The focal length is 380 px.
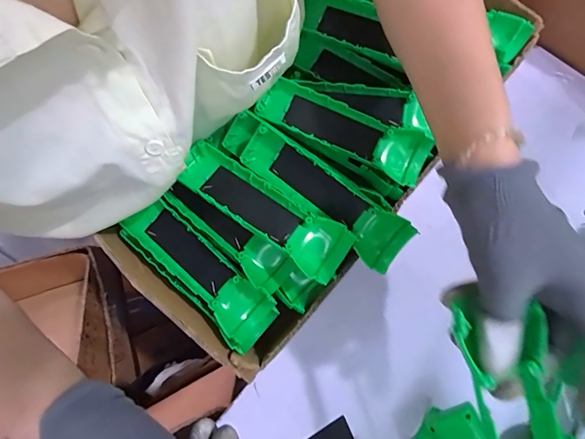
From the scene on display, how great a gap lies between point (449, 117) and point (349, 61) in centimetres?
19.8

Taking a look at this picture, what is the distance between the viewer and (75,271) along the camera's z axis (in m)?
0.606

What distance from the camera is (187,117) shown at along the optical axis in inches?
9.45

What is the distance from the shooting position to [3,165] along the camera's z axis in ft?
0.701

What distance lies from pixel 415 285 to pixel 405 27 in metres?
0.250

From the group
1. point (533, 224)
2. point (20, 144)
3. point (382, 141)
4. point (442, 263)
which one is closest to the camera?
point (533, 224)

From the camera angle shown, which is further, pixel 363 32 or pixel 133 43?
pixel 363 32

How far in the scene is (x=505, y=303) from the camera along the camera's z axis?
19.6 cm

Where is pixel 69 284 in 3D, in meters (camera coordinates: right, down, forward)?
(-0.331, 0.096, 0.589)

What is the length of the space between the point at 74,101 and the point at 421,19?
0.727 ft

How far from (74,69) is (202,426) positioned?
0.220 meters

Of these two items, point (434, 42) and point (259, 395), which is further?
point (259, 395)

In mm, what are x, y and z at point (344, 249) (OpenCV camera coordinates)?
(44, 25, 319)

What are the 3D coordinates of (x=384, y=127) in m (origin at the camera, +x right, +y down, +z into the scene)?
(0.085, -0.085, 0.343)

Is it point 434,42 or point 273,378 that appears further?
point 273,378

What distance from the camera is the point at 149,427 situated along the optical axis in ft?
0.756

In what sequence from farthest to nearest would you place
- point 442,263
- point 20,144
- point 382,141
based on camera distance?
point 442,263
point 382,141
point 20,144

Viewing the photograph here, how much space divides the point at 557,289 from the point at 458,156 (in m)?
0.087

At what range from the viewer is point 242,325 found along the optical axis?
35.1 cm

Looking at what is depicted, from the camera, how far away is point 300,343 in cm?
37.0

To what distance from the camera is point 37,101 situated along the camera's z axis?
8.27 inches

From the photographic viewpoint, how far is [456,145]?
0.215m

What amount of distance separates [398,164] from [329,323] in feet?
0.541
